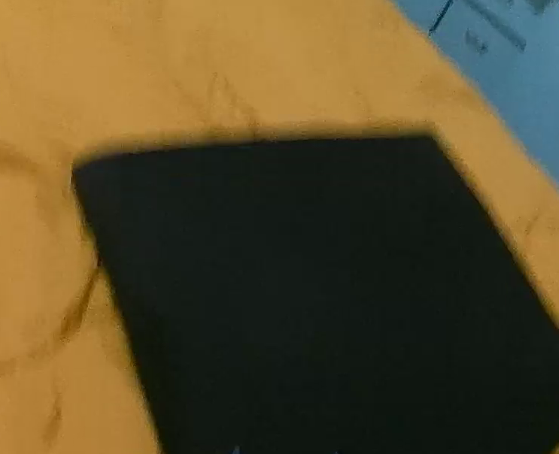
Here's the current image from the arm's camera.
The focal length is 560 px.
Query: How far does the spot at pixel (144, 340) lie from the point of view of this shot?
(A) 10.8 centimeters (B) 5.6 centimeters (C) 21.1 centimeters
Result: C
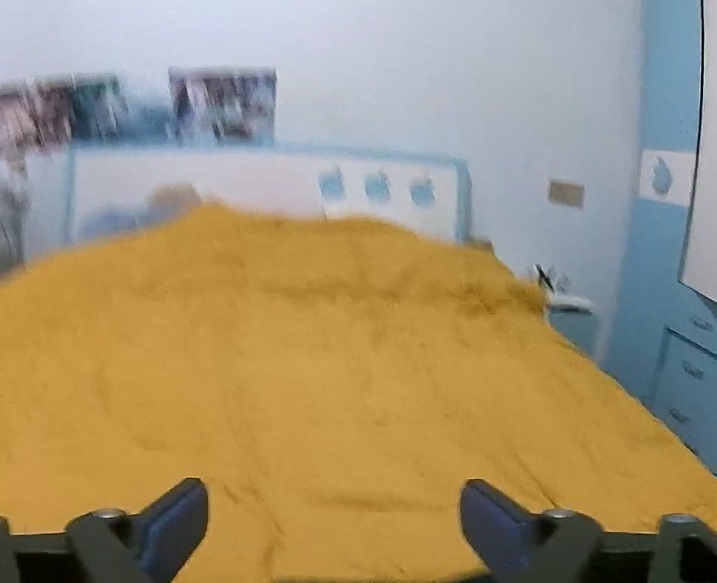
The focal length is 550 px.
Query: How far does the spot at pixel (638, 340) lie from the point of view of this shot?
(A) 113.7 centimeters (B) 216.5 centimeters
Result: B
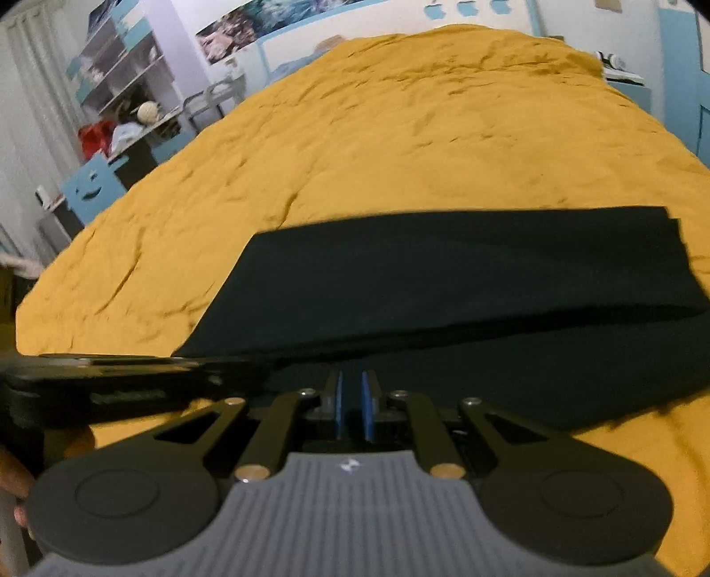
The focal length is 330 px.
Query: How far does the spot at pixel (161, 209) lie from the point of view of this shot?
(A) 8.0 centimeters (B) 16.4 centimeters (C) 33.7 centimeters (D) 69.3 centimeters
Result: D
